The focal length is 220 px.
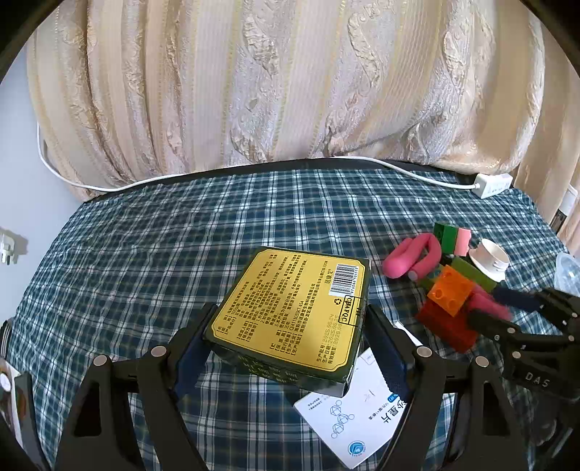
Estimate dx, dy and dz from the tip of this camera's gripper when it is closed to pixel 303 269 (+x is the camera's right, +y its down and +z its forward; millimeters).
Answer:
(7, -23, -21)

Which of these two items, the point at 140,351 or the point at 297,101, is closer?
the point at 140,351

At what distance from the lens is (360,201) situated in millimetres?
300

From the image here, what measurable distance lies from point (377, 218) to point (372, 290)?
0.113 m

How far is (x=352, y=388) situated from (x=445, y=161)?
1.472 ft

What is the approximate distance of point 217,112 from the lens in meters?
0.316

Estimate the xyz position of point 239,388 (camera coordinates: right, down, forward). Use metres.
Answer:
(-0.039, 0.108, 0.140)

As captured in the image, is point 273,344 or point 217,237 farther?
point 217,237

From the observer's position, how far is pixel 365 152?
0.391 meters

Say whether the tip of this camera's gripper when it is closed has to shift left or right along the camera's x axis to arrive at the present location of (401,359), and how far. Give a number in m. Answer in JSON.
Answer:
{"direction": "right", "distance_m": 0.040}

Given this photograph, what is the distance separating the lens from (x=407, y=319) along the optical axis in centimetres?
17.3

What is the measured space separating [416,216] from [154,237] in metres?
0.370

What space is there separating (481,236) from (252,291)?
33.4cm

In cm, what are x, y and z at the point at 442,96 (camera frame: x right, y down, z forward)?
(23.7, -23.3, 22.7)

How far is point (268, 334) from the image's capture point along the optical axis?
0.084 meters

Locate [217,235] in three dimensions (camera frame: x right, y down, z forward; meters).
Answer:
(-0.091, -0.012, 0.265)

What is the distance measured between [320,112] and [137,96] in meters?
0.321

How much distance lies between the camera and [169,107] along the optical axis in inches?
11.72

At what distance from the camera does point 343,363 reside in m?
0.071

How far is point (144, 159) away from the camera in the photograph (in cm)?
35.8

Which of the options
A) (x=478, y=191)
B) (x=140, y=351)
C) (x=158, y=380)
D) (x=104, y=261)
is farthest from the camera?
(x=478, y=191)

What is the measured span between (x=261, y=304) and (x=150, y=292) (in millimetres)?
179

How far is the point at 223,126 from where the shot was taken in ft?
1.115

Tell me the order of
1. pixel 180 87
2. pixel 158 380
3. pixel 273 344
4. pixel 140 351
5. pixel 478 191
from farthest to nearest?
pixel 478 191
pixel 180 87
pixel 140 351
pixel 273 344
pixel 158 380

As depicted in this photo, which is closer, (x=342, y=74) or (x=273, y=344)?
(x=273, y=344)

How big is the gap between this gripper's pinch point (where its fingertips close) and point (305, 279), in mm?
33

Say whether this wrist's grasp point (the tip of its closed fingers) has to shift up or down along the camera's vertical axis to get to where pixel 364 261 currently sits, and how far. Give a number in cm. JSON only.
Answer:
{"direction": "up", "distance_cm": 2.7}
